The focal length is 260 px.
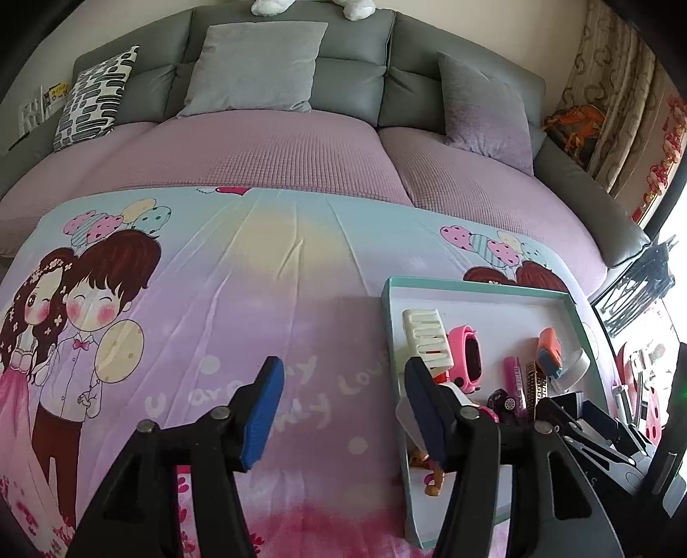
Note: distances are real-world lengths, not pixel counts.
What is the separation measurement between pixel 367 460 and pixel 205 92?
86.9 centimetres

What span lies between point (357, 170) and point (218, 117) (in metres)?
0.431

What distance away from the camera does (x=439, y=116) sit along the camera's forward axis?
69.2 cm

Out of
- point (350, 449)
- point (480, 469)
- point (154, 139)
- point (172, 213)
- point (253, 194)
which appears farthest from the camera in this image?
point (154, 139)

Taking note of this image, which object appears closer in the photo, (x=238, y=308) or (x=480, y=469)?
(x=480, y=469)

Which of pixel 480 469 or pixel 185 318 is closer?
pixel 480 469

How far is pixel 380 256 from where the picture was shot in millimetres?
291

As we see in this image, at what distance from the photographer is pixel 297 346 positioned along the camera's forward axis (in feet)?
0.706

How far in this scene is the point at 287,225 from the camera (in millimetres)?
296

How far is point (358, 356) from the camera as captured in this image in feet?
0.718

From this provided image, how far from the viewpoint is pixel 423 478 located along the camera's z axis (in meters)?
0.161

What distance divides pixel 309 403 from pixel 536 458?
165 millimetres

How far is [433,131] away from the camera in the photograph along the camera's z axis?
2.409 ft

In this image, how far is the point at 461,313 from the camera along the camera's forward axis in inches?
10.19

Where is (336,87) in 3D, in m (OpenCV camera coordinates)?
(-0.018, -0.664, 0.649)

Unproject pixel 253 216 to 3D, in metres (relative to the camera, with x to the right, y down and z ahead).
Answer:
(-0.108, -0.097, 0.299)

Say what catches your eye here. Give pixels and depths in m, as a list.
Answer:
- cartoon-printed cloth (279, 266): 0.259 m

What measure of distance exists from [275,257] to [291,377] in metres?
0.127
